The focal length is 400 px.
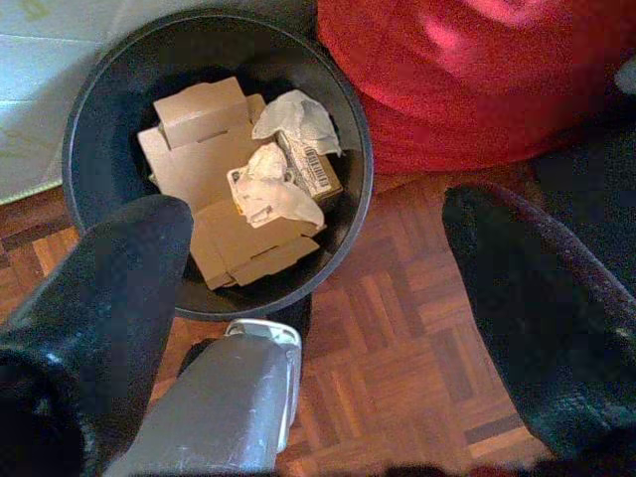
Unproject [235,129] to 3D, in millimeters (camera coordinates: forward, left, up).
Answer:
(494, 102, 129)

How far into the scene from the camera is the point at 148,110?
1.503 feet

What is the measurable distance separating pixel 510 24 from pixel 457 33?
0.04m

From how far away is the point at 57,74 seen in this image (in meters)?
0.38

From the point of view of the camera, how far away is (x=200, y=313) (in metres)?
0.38

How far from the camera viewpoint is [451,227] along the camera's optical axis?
9.7 centimetres

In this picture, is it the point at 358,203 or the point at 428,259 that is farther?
the point at 428,259

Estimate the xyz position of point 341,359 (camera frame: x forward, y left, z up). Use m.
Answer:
(0.653, -0.038, -0.202)

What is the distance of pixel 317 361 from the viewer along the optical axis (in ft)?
2.16

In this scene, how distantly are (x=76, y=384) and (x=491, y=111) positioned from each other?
417 mm

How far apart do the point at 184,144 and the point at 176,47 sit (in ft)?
0.37

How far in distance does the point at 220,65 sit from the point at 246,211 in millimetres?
171

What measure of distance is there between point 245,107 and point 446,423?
0.56 m

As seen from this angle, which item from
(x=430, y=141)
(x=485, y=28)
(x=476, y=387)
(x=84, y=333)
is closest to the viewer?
(x=84, y=333)

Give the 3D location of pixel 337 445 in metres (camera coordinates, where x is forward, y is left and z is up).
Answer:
(0.654, -0.032, -0.344)

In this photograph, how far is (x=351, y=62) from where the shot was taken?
0.36 m

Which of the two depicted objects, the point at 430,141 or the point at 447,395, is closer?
the point at 430,141

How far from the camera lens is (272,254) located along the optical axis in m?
0.47

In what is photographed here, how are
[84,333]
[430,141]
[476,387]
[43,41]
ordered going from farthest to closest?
[476,387] → [430,141] → [43,41] → [84,333]

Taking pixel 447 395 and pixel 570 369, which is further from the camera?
pixel 447 395

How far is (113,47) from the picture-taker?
37.8 cm

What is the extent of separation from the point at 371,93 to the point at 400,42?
0.259 feet

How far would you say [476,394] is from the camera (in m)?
0.63
